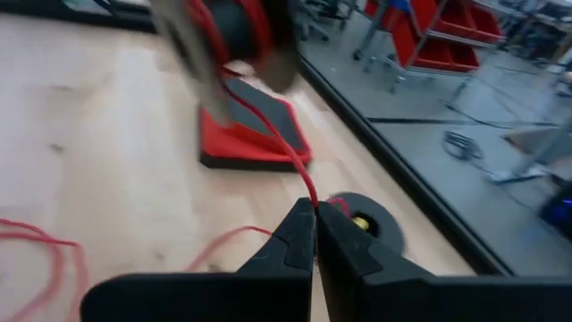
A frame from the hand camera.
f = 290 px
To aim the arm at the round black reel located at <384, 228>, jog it 65 millimeters to the right and 71 millimeters down.
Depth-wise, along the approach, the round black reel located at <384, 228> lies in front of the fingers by 96 millimeters.
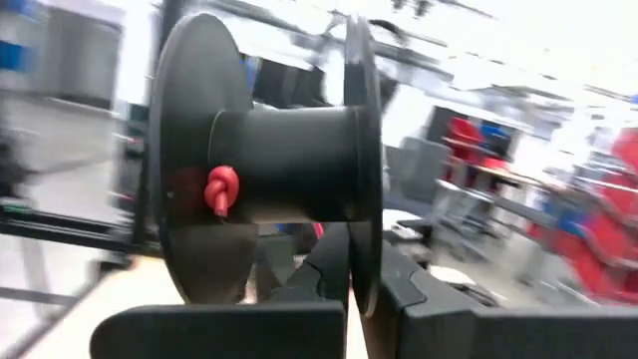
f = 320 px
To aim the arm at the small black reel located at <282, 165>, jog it 21 millimeters to the left and 28 millimeters up.
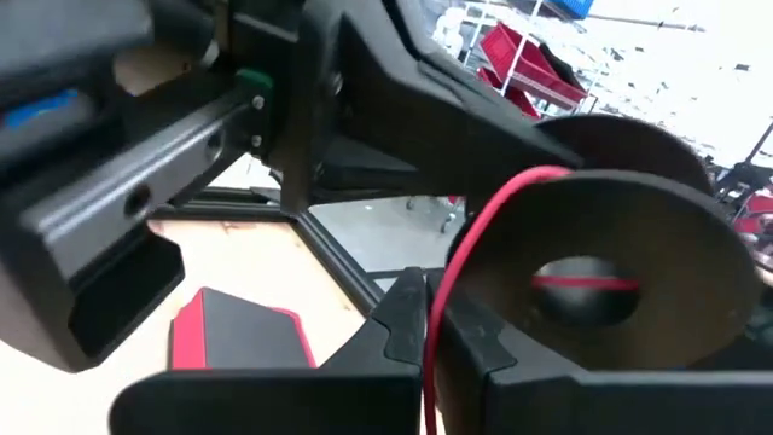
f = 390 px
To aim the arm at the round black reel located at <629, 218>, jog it 40 millimeters to the right and 28 millimeters up.
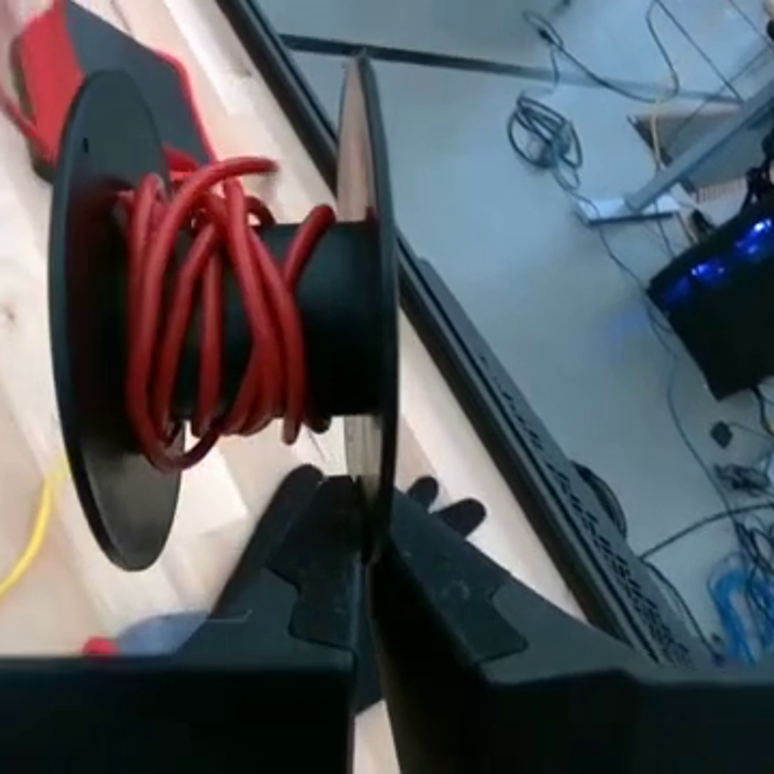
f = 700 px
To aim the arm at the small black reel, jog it 4 millimeters to the left and 34 millimeters up.
